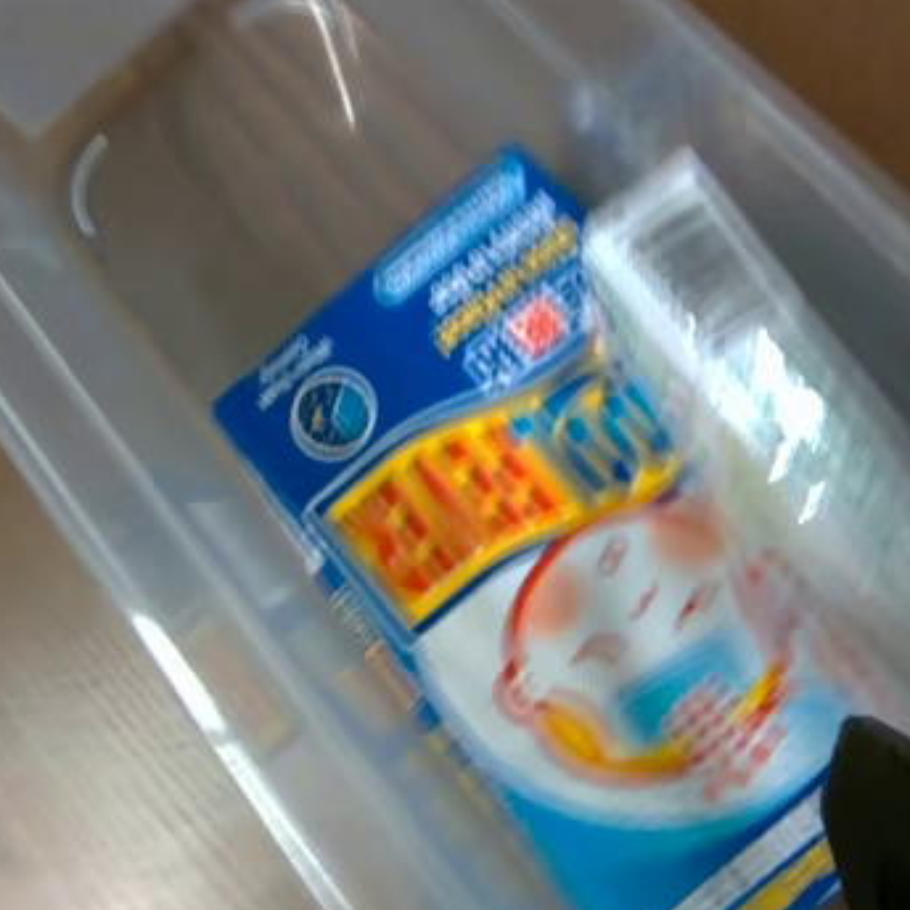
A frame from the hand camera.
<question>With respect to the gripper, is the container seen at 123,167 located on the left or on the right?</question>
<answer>left</answer>
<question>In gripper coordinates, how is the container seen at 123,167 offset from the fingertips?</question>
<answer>8.6 cm to the left, then 4.6 cm up, then 20.5 cm forward</answer>
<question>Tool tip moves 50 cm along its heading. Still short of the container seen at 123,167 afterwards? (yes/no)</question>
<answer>no</answer>
